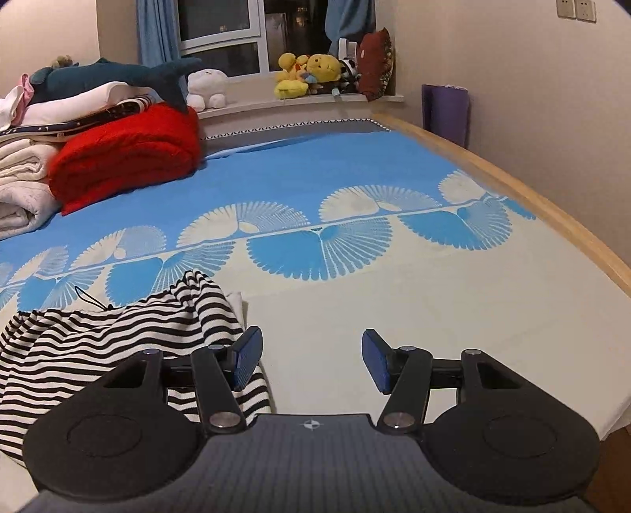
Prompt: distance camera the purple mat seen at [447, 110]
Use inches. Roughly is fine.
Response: 42

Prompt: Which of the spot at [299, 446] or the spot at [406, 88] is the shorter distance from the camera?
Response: spot at [299, 446]

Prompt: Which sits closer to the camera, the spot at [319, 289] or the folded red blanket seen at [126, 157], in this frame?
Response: spot at [319, 289]

